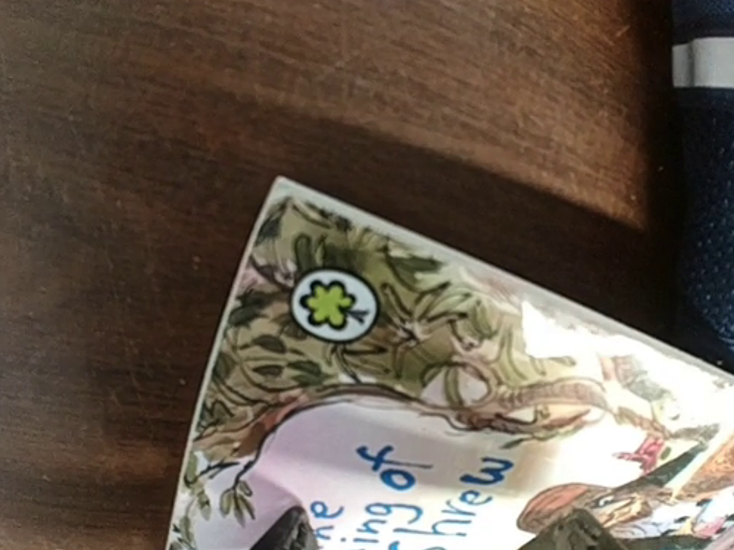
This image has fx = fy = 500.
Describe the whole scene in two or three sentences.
An illustrated book with blue handwritten-style lettering lies at an angle on a dark brown wood-grain surface. Its cover shows leafy drawings and a round emblem with a green leafy shape, and bright light falls across its right side. A dark blue item with a white stripe is at the right edge, and dark gripper tips show at the bottom.
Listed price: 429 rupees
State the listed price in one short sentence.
The listed price is 429 rupees.
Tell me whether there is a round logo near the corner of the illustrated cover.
Yes, there is.
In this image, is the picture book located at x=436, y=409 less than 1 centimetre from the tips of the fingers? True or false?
False.
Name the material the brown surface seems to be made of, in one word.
Wood
